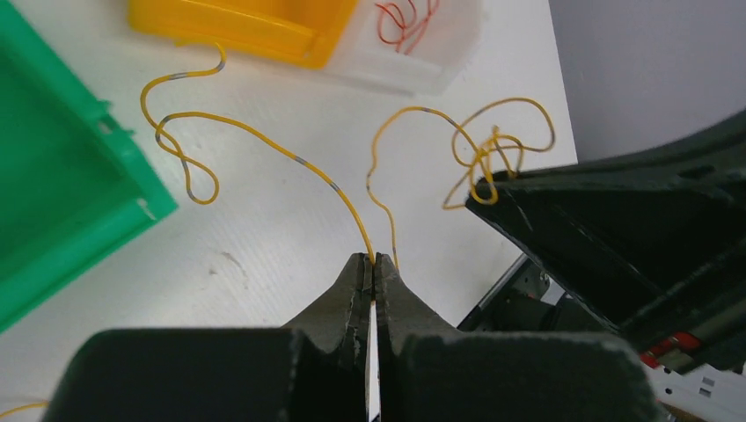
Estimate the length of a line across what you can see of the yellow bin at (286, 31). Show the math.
Physical span ≈ 11.1 cm
Edge pixels: (154, 34), (340, 34)
Apparent span = 340 - 154 = 186 px
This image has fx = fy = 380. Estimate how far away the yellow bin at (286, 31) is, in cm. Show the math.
Depth = focal length × physical span / apparent span = 380 × 11.1 / 186 = 22.7 cm
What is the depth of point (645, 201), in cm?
14.0
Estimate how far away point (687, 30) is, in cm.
46.0
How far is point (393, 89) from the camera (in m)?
0.36
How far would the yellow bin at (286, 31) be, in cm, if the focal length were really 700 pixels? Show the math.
Depth = focal length × physical span / apparent span = 700 × 11.1 / 186 = 41.8 cm
